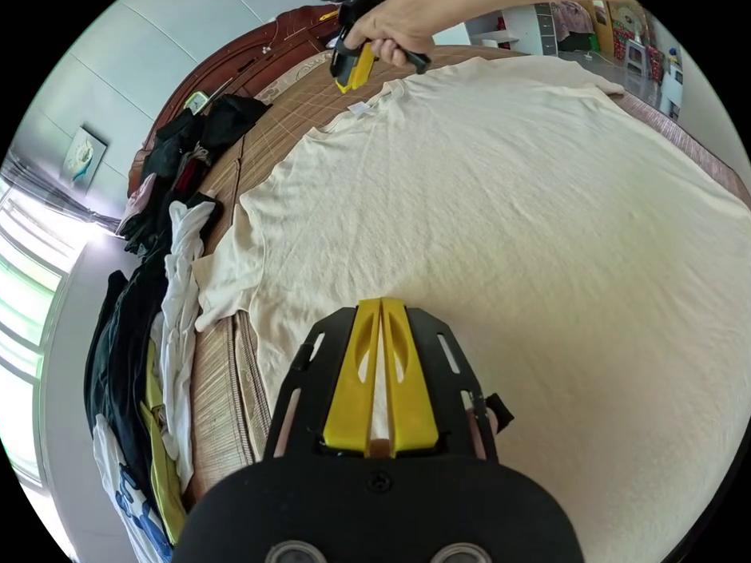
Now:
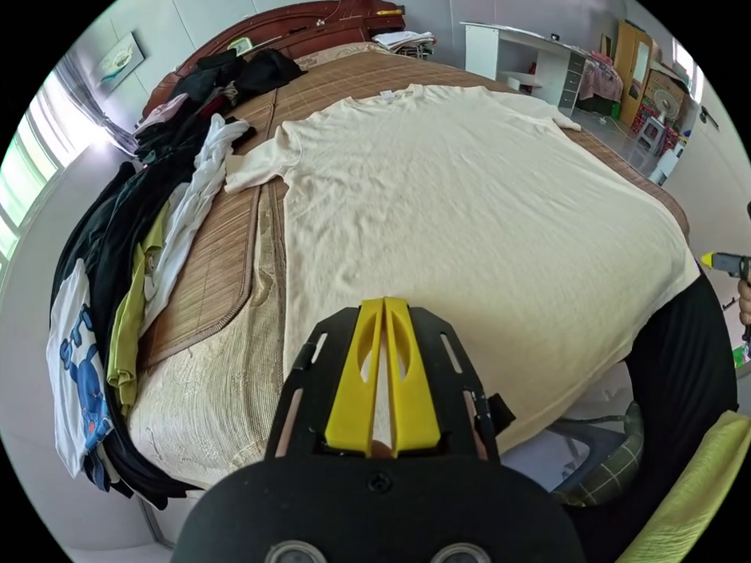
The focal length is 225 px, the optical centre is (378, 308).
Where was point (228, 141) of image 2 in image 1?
[193, 236]
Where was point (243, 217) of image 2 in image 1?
[225, 376]
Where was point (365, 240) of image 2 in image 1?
hidden
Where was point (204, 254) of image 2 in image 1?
[205, 421]
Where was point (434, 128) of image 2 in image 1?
[446, 148]
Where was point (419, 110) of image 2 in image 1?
[412, 119]
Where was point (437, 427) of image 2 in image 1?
on the gripper
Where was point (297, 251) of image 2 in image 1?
hidden
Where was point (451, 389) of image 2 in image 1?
on the gripper
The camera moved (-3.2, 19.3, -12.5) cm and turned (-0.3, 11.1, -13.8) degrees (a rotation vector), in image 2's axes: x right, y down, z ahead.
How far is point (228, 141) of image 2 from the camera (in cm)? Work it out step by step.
Match in image 1: (193, 236)
Lens distortion: too large to triangulate
Depth by eye ≈ 45.0 cm
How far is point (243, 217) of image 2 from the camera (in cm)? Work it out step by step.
Match in image 1: (225, 376)
Lens distortion: too large to triangulate
Depth by eye ≈ 33.6 cm
